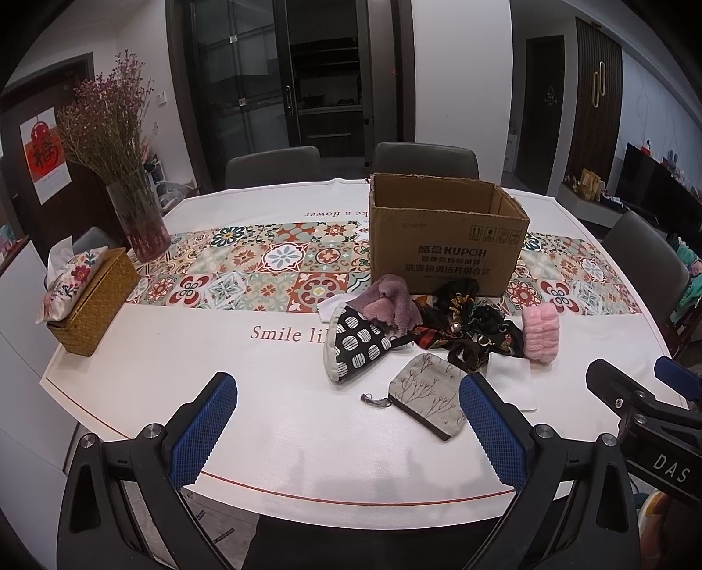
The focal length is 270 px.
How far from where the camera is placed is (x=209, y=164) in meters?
1.70

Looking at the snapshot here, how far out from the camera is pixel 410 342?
0.37 meters

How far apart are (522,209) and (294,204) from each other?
1.939ft

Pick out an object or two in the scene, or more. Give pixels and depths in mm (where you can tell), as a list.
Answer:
- open cardboard box (448, 235): 348 mm
- grey floral zip pouch (428, 395): 299 mm
- woven tissue box (94, 298)

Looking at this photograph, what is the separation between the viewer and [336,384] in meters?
0.33

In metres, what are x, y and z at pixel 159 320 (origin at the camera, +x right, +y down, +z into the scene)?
(-0.368, 0.043, 0.435)

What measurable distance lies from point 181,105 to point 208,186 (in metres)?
0.72

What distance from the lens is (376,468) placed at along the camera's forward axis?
253mm

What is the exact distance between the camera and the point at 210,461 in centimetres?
25.6

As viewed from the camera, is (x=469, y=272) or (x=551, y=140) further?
(x=551, y=140)

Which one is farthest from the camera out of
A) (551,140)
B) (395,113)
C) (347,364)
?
(551,140)

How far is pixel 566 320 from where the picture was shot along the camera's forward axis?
14.50 inches

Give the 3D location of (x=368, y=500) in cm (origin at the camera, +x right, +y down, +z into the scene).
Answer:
(2.2, 21.3, 22.6)

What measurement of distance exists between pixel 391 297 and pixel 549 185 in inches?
124.83

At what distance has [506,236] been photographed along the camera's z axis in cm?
33.3

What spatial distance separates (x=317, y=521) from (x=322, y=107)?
378.5 centimetres

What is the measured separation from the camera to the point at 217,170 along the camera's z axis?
1767 millimetres

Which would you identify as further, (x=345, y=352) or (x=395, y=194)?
(x=395, y=194)
